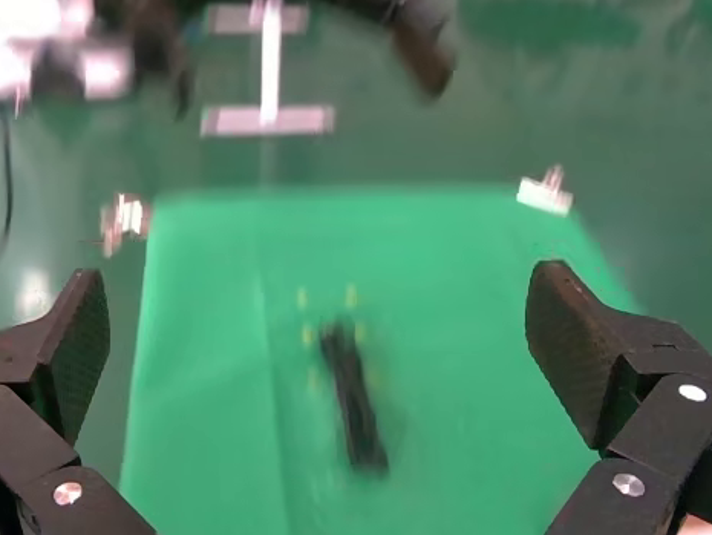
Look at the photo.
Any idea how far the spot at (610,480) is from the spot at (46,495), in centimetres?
About 7.0 cm.
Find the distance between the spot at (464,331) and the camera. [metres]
About 0.775 m.
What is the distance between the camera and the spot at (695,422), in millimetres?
About 100 mm.
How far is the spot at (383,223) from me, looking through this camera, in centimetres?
About 89.7 cm.
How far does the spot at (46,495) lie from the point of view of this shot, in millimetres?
About 79 mm.
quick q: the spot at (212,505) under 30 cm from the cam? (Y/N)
N.
